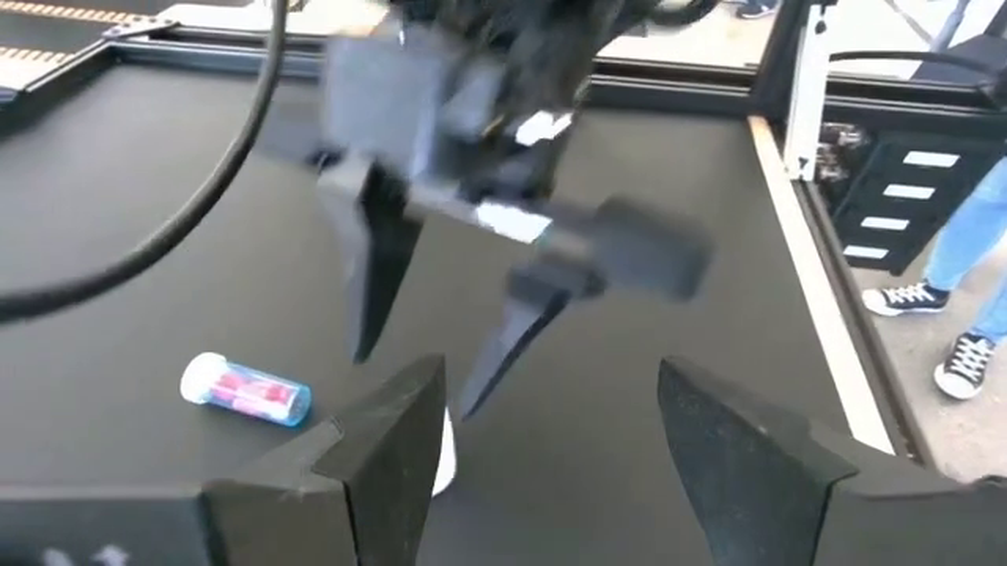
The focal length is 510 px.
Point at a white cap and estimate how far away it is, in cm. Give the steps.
Pixel: (208, 367)
Edge pixels: (186, 400), (216, 354)
Size in pixels = sqrt((216 - 186)^2 + (400 - 354)^2) = 55 px
Physical size ≈ 2.8 cm
Depth = focal length * physical size / size in pixels = 510 * 2.8 / 55 = 26.0 cm
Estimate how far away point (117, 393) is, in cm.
28.7
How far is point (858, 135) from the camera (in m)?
0.51
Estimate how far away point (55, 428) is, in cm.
27.2
